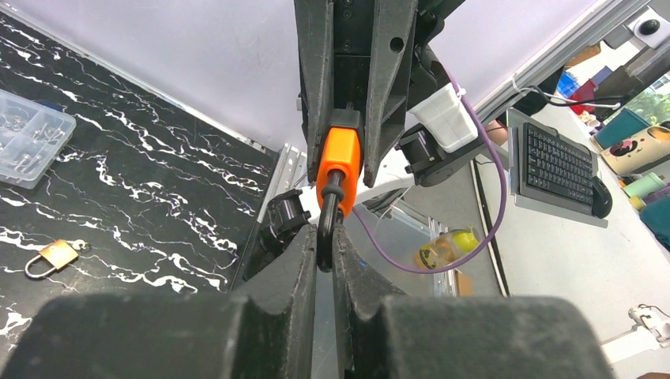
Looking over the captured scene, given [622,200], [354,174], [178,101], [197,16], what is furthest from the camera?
[622,200]

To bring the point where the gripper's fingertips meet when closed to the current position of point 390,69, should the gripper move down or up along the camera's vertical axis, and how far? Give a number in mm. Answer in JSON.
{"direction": "up", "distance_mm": 86}

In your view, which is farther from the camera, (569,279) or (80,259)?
(569,279)

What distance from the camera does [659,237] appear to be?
1899 millimetres

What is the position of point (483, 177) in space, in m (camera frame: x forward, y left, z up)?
(3.287, -1.491, 0.150)

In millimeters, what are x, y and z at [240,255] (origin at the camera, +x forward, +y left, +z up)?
(648, 167, -119)

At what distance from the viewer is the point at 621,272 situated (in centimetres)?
192.4

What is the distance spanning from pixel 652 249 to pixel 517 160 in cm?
189.2

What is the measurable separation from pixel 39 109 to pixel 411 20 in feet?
2.07

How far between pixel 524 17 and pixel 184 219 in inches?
27.90

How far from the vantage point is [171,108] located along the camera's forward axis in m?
0.75

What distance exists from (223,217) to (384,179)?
325 millimetres

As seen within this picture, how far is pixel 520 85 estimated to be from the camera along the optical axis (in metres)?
0.66

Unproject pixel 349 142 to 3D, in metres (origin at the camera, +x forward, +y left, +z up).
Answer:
(0.170, -0.010, 0.025)

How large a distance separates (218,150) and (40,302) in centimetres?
41.5

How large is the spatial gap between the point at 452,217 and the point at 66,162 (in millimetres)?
2518

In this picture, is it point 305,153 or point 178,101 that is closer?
point 178,101

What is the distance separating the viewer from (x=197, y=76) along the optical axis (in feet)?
2.49

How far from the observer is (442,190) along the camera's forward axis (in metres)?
2.79

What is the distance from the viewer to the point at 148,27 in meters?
0.69

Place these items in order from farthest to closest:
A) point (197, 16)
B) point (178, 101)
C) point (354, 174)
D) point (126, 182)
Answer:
point (178, 101) → point (197, 16) → point (126, 182) → point (354, 174)

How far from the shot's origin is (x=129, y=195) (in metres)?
0.59

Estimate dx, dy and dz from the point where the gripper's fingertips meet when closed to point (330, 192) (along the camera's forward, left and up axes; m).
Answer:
(0.006, -0.003, 0.018)

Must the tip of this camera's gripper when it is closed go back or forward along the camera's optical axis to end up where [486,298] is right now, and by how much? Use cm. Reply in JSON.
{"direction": "back", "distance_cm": 11.6}

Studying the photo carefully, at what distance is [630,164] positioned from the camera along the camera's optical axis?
222.5 cm

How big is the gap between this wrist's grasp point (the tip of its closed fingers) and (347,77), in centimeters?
11.8

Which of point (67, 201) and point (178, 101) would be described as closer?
point (67, 201)
